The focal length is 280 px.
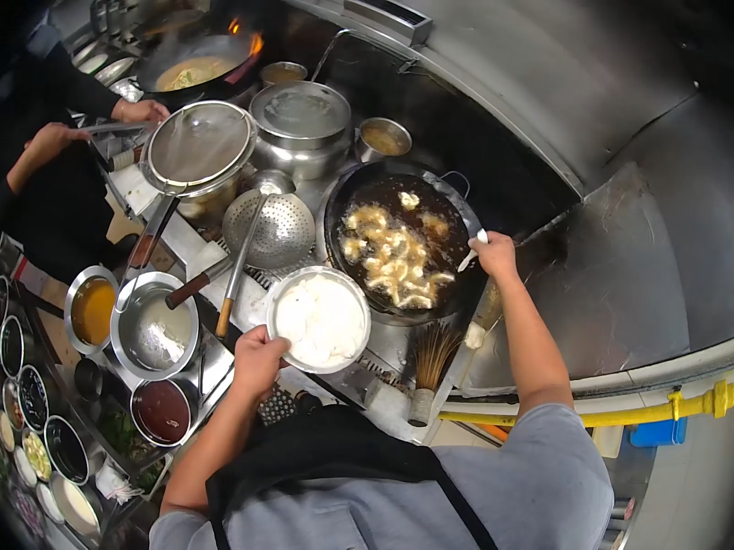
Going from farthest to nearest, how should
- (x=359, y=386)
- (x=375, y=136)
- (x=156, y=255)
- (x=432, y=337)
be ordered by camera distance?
(x=156, y=255) > (x=375, y=136) > (x=432, y=337) > (x=359, y=386)

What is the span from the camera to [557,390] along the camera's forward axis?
0.31 meters

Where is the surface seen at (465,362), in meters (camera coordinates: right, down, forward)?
(0.265, 0.238, 0.708)

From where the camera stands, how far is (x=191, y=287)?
0.47 m

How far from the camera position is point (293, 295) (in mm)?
433

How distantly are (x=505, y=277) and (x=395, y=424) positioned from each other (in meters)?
0.41

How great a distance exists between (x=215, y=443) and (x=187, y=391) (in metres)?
0.57

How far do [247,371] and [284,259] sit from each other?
393mm

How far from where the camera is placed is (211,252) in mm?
587

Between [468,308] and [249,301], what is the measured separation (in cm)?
56.3

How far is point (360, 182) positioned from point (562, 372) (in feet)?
2.02

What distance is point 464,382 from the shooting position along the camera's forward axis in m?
0.68

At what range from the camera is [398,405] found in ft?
2.00

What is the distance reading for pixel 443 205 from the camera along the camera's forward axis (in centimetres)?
77.3

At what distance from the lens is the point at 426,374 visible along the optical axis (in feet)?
2.14

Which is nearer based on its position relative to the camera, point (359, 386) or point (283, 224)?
point (359, 386)

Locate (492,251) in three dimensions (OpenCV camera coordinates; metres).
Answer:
(0.228, -0.043, 0.476)

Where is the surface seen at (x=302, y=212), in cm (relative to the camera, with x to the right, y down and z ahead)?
(-17.3, -16.6, 72.8)

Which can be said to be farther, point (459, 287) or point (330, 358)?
point (459, 287)

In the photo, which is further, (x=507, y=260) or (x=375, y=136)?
(x=375, y=136)

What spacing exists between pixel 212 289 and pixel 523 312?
24.75 inches

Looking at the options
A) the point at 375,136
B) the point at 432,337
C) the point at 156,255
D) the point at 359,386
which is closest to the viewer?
the point at 359,386

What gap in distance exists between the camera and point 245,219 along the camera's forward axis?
26.88 inches
